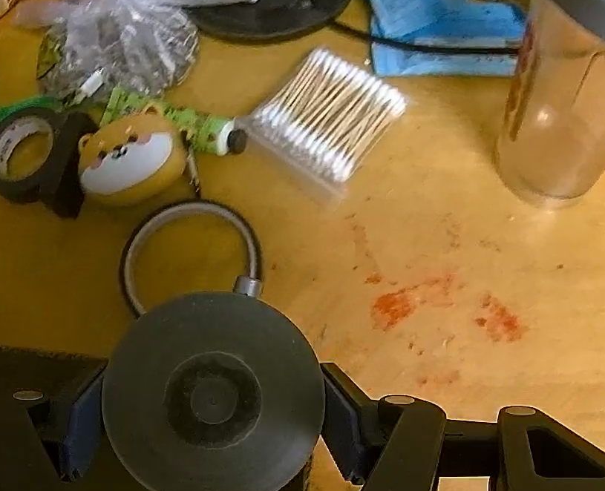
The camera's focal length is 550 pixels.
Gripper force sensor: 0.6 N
Query: What's the length of the vector from pixel (572, 179) to the spot near (592, 317) (centimeters)?
Result: 8.0
Query: Depth reading at the spot near (592, 317) (centimeters)?
Result: 29.6
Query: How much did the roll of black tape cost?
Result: Can't tell from the photo.
Query: Tell me the distance from the viewpoint to pixel (108, 196). [centimeters]
Result: 31.6
Query: Guess how far pixel (572, 179) is from the lens. [centimeters]
Result: 29.5
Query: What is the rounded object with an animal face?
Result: It is a small orange and white case that looks like a dog's face.
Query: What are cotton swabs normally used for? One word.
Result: Cleaning
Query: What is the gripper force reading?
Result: 0.6 N
